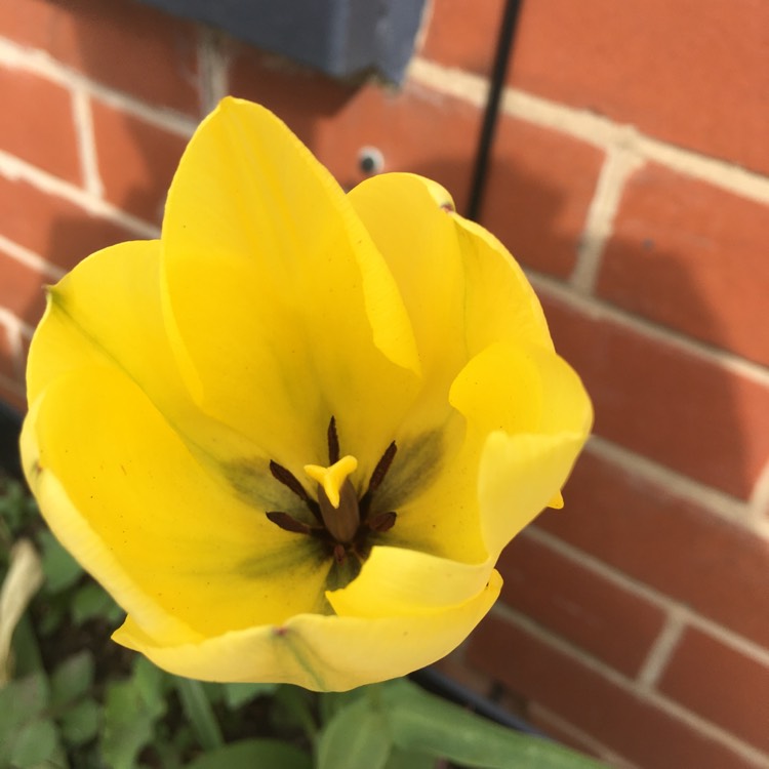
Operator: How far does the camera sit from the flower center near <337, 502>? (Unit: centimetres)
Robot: roughly 20.0 cm
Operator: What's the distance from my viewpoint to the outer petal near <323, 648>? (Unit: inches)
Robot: roughly 6.6 in
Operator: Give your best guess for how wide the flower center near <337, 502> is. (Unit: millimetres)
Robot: roughly 17 mm
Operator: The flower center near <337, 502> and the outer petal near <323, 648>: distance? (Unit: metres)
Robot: roughly 0.036 m
